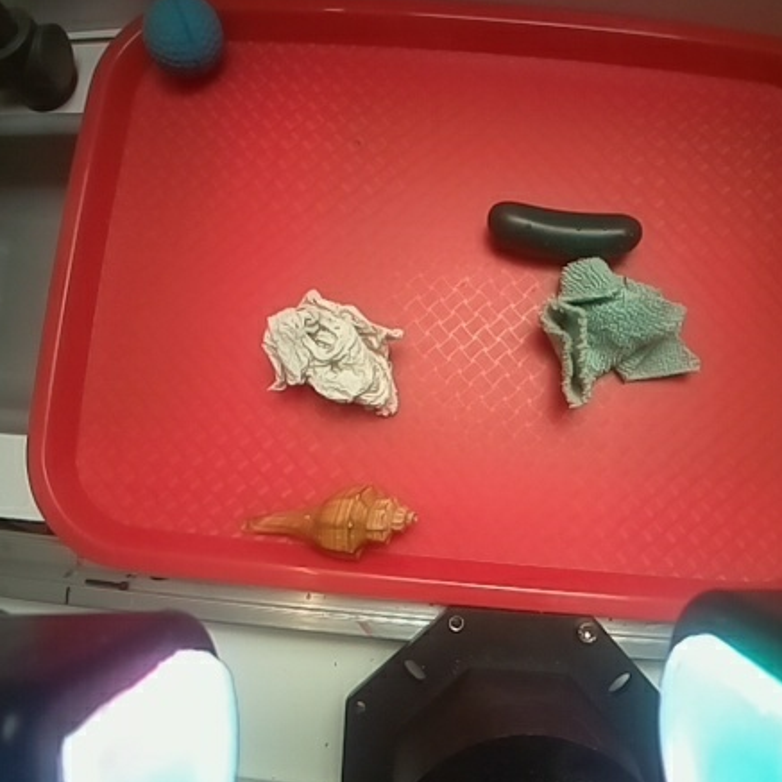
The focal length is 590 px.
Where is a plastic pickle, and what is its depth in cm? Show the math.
Pixel: (564, 229)
Edge pixels: (488, 228), (638, 244)
Apparent span = √((638 - 488)² + (244 - 228)²) = 151 px
Real span ≈ 7.3 cm
Distance = focal length · real span / apparent span = 590 · 7.3 / 151 = 28.5 cm
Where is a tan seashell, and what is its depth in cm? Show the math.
Pixel: (342, 521)
Edge pixels: (324, 501), (341, 555)
Apparent span = √((341 - 324)² + (555 - 501)²) = 57 px
Real span ≈ 2.6 cm
Distance = focal length · real span / apparent span = 590 · 2.6 / 57 = 26.9 cm
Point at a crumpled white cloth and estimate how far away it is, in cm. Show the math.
Pixel: (335, 349)
Edge pixels: (263, 333), (391, 362)
Apparent span = √((391 - 263)² + (362 - 333)²) = 131 px
Real span ≈ 5.9 cm
Distance = focal length · real span / apparent span = 590 · 5.9 / 131 = 26.6 cm
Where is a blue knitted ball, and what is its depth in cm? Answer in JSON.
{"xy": [185, 31], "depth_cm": 28.7}
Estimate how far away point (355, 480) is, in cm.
29.2
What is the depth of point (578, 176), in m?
0.300
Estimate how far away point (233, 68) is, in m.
0.310
